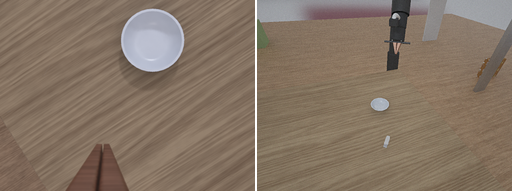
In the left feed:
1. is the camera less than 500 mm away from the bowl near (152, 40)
Yes
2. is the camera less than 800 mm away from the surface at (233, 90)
Yes
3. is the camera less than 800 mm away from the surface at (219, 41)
Yes
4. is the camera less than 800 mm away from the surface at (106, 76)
Yes
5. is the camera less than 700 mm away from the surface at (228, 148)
Yes
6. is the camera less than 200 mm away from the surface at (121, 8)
No
